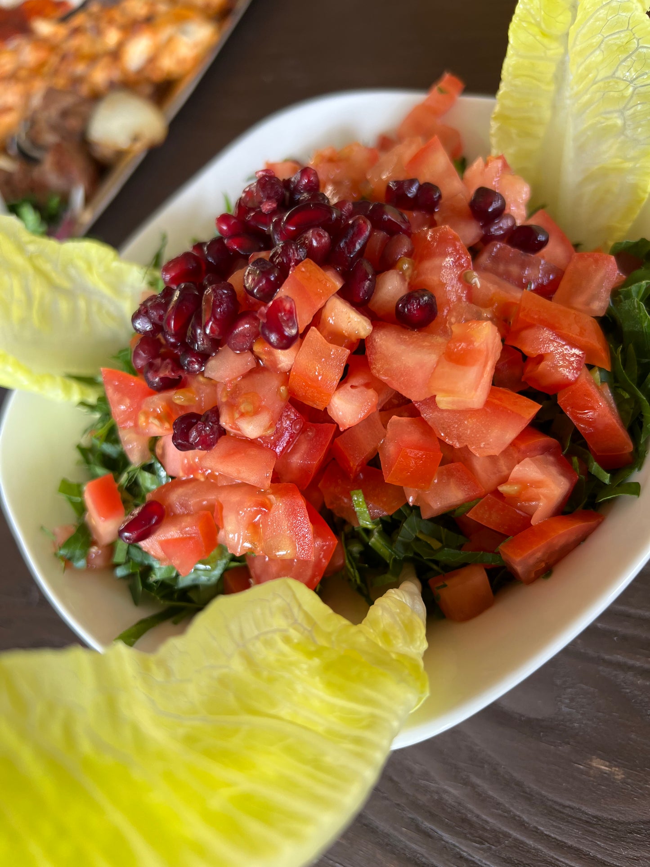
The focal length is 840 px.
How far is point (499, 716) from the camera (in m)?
0.18
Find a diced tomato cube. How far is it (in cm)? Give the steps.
Position in the image: (482, 421)
Endpoints: (431, 426), (534, 415)
Size in pixels = √((534 − 431)² + (426 − 415)²) = 104 px
Physical size ≈ 2.0 cm
Depth = focal length × physical size / size in pixels = 840 × 2.0 / 104 = 16.2 cm
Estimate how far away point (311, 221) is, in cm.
16.6
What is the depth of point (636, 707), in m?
0.17
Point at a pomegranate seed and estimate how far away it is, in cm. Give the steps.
Position in the image: (308, 218)
Endpoints: (282, 225), (337, 211)
Size in pixels = √((337 − 282)² + (225 − 211)²) = 57 px
Physical size ≈ 1.1 cm
Depth = focal length × physical size / size in pixels = 840 × 1.1 / 57 = 16.2 cm
